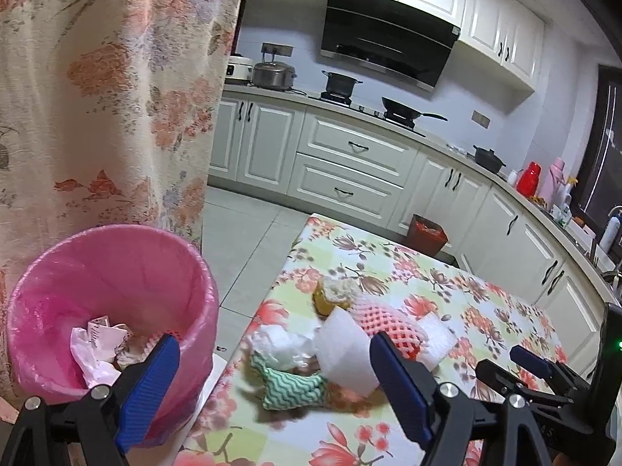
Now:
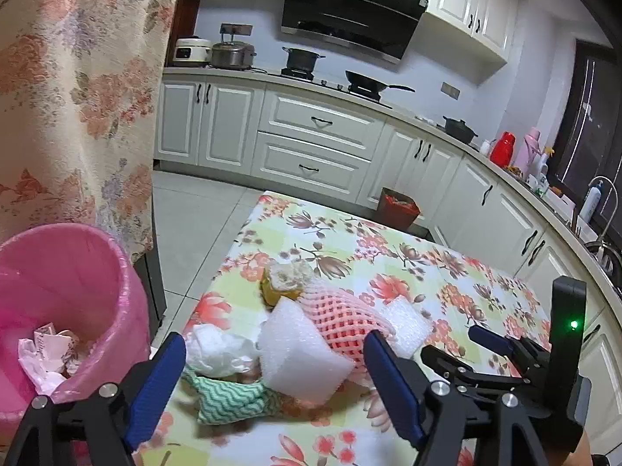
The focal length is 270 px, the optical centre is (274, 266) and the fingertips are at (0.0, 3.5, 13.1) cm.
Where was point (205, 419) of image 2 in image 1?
[270, 404]
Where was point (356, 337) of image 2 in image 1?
[398, 340]
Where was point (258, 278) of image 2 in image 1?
[311, 290]
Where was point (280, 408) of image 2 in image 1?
[329, 399]
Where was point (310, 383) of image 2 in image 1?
[356, 380]
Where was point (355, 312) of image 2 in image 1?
[398, 320]
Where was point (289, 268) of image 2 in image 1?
[339, 283]
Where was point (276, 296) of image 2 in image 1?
[329, 306]
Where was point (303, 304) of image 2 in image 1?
[352, 313]
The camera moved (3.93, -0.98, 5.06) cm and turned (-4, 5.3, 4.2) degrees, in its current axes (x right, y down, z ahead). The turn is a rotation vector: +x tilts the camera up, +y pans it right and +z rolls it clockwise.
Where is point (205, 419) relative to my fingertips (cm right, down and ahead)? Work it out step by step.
Same point in image 1: (270, 404)
Lens distortion: too large to triangulate
Depth ≈ 18.7 cm
Right of the camera ≈ -5.6 cm
Down from the camera ≈ 12.4 cm
From the fingertips = (right, down, depth) − fingertips = (-5.6, 12.4, 18.7) − (0.0, 3.5, 13.1) = (-5.6, 8.9, 5.6) cm
Would the fingertips close on that exact spot? no
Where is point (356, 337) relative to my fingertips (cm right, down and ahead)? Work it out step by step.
Same point in image 1: (398, 340)
Lens distortion: too large to triangulate
Depth ≈ 21.4 cm
Right of the camera ≈ 6.8 cm
Down from the camera ≈ 6.0 cm
From the fingertips = (right, down, depth) − fingertips = (6.8, 6.0, 21.4) − (0.0, 3.5, 13.1) = (6.8, 2.5, 8.3) cm
Would the fingertips close on that exact spot? no
